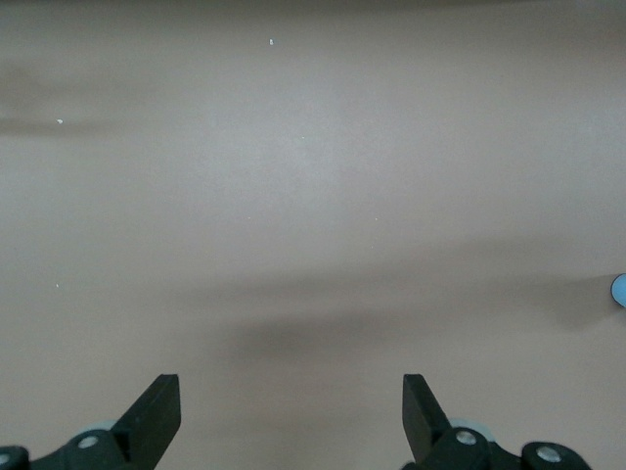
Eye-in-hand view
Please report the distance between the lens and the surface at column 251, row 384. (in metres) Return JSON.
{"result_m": 0.605}

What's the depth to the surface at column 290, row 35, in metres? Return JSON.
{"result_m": 0.533}

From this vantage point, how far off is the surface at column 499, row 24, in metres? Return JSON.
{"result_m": 0.543}

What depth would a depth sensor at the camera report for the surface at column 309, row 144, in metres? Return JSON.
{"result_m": 0.557}

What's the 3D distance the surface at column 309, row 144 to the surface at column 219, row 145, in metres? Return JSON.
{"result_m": 0.131}

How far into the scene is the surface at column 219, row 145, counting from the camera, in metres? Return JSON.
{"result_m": 0.551}

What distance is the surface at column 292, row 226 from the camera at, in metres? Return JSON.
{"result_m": 0.574}

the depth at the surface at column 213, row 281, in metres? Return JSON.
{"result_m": 0.580}

